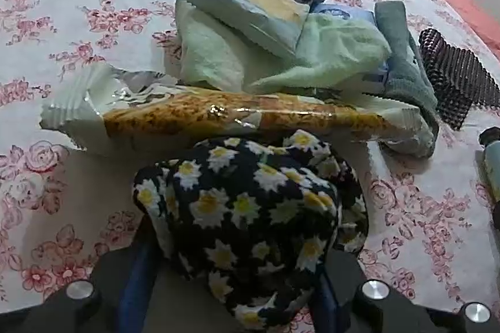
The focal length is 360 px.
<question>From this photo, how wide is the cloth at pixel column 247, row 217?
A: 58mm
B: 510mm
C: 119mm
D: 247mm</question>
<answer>A</answer>
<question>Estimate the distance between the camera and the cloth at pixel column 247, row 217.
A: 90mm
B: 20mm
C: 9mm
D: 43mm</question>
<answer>A</answer>
